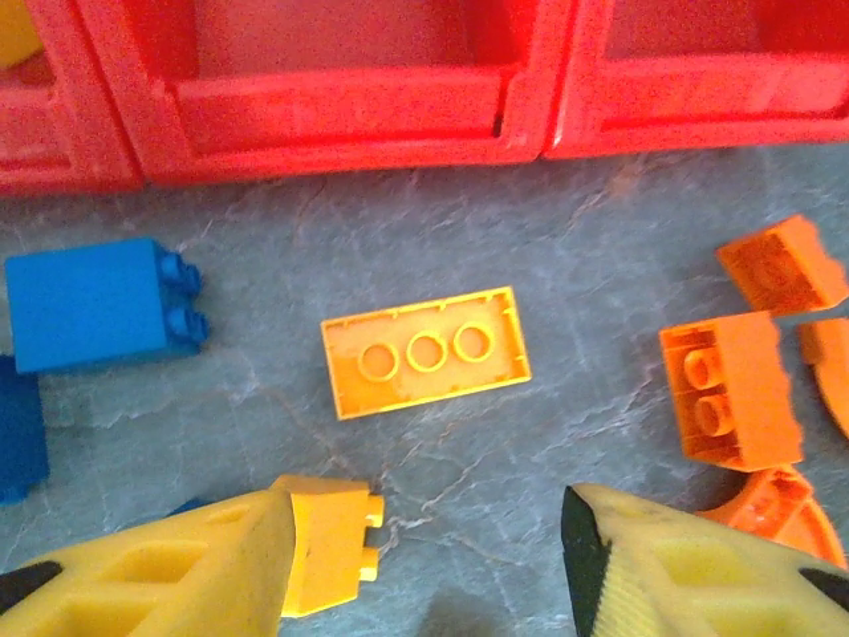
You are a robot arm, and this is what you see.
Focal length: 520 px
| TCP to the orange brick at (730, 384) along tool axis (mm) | 68 |
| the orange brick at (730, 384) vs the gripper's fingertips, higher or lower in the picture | higher |
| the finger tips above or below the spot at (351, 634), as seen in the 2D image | above |
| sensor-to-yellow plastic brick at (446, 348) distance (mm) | 170 |
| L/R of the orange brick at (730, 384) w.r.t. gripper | right |
